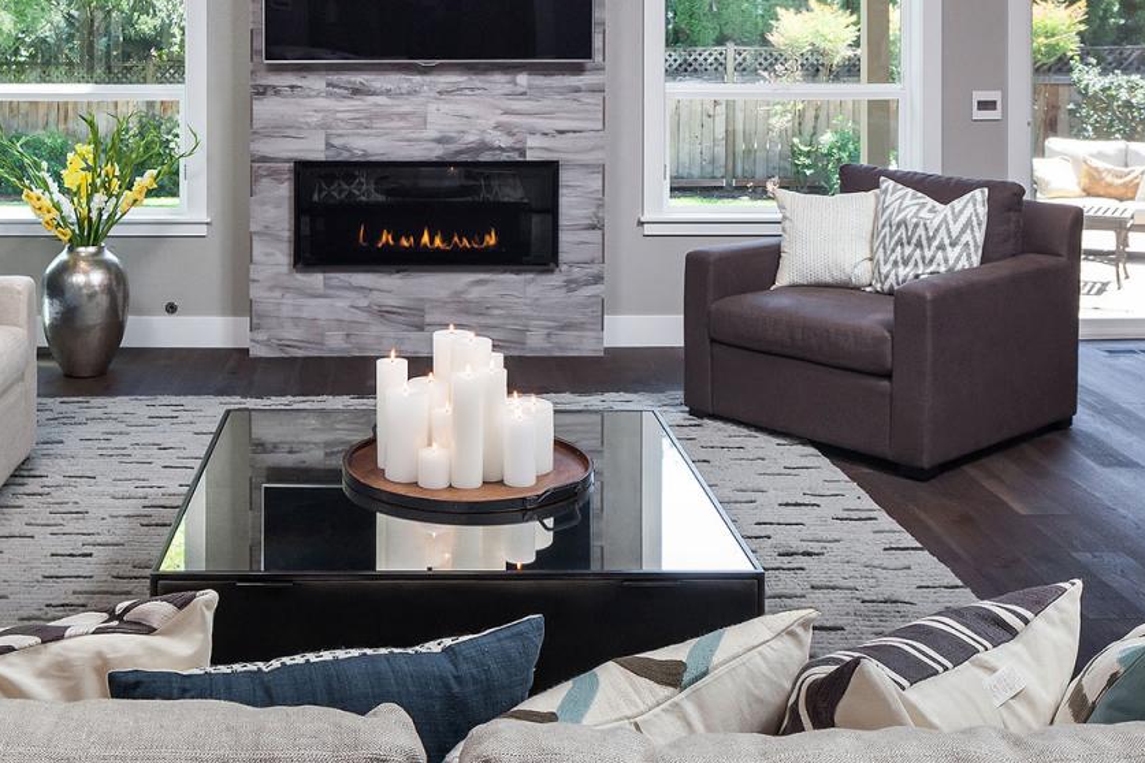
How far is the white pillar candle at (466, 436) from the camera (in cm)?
293.0
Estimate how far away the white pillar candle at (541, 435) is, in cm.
300.6
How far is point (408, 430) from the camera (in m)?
3.00
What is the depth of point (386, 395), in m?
3.05
